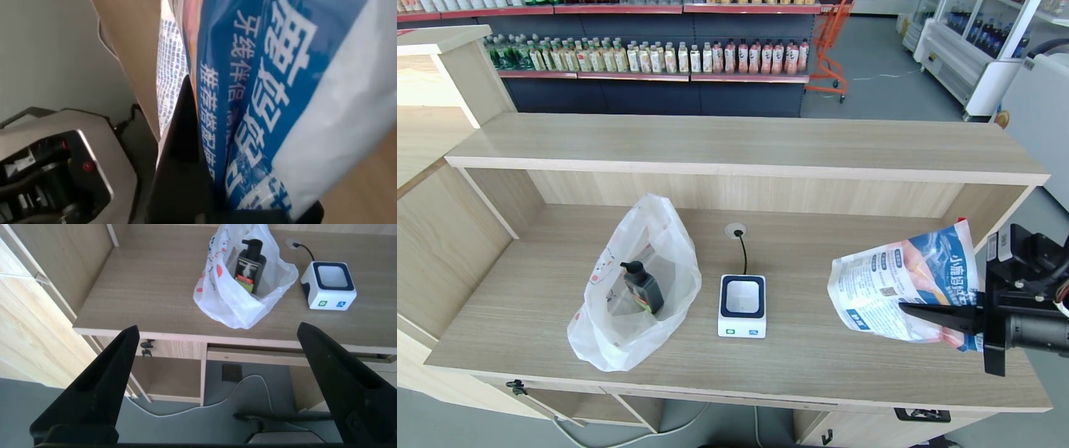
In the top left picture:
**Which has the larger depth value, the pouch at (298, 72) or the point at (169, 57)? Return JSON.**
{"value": "point at (169, 57)"}

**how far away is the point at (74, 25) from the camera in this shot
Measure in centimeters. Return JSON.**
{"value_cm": 123.2}

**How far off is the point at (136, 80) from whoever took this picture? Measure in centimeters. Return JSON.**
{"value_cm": 40.7}

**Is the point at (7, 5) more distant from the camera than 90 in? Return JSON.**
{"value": false}

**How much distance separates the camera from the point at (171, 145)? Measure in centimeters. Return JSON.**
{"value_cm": 8.5}

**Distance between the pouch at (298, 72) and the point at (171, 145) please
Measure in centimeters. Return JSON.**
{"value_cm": 4.9}

